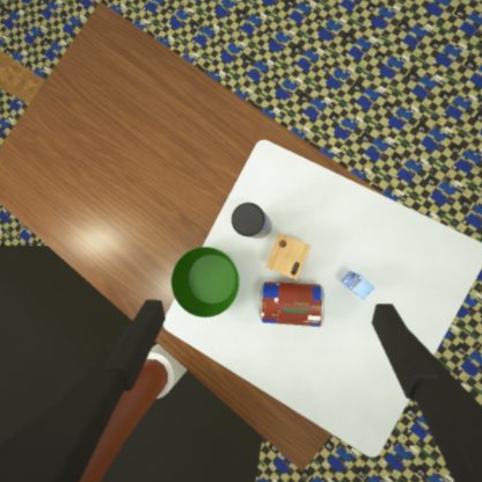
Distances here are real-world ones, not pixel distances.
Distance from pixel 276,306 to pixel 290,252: 9.5 cm
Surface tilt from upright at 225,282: 90°
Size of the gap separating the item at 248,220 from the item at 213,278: 5.1 cm
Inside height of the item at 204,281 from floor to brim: 4.5 cm
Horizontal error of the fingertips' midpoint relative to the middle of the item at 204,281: 16.0 cm
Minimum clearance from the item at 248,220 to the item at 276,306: 8.1 cm
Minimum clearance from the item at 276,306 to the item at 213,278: 4.1 cm
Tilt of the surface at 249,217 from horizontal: 0°
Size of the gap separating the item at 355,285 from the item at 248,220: 16.4 cm
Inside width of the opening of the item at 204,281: 12.9 cm
